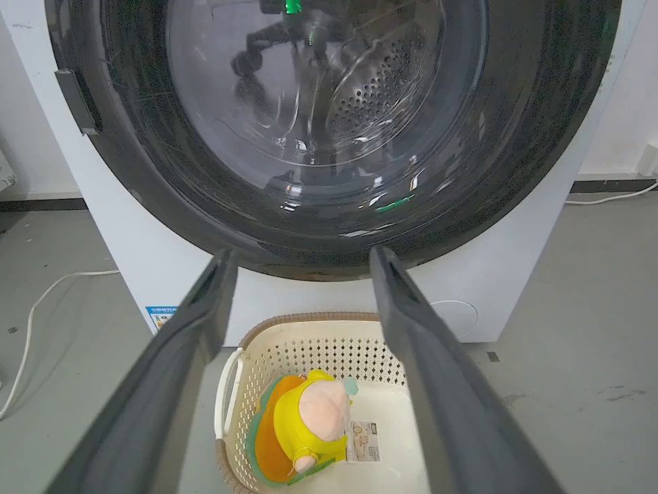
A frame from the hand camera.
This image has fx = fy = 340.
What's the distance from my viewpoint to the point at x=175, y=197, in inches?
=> That's 14.4 inches.
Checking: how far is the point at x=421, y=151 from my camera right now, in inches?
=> Close to 15.5 inches.
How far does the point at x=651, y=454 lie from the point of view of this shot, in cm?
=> The depth is 48.7 centimetres.
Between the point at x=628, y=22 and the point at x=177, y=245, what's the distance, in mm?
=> It's about 553 millimetres.
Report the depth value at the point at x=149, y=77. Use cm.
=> Close to 32.0 centimetres.
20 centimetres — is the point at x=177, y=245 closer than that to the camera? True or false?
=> false
